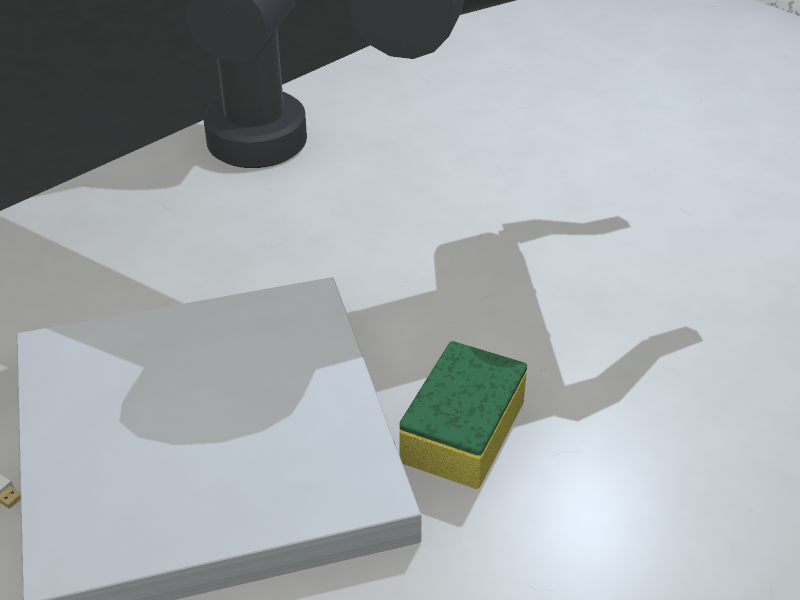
<question>is the sponge at column 462, row 414 further away than 1m from cam</question>
<answer>No.</answer>
<question>is the surface at column 200, row 321 further away than 0.5m from cam</question>
<answer>Yes.</answer>
<question>is the box at column 203, row 448 further away than 0.4m from cam</question>
<answer>Yes.</answer>
<question>is the surface at column 178, row 378 further away than 0.4m from cam</question>
<answer>Yes.</answer>
<question>is the surface at column 233, row 467 further away than 2m from cam</question>
<answer>No.</answer>
<question>is the surface at column 141, row 420 further away than 0.5m from cam</question>
<answer>Yes.</answer>
<question>what depth is the surface at column 98, row 298 at</question>
<answer>0.894m.</answer>
